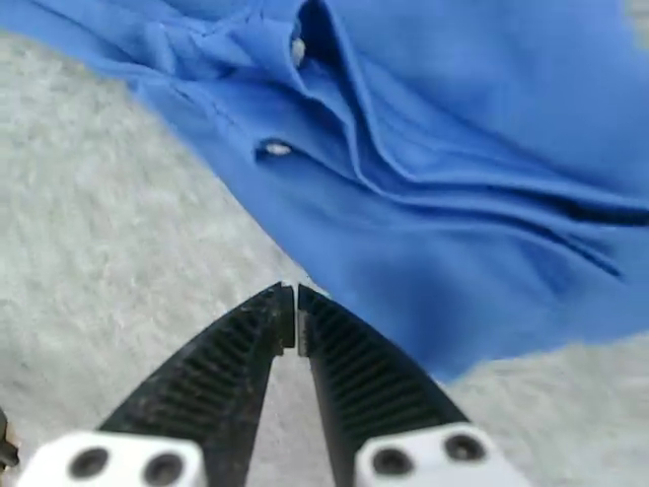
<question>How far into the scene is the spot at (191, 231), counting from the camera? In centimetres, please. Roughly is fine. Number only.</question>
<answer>17</answer>
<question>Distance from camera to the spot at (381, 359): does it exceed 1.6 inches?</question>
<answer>yes</answer>
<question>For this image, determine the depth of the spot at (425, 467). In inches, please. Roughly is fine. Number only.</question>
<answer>3</answer>
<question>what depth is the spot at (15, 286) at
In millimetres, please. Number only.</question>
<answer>193</answer>
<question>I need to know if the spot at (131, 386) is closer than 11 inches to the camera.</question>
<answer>yes</answer>
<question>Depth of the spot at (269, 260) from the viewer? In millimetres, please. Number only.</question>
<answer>170</answer>
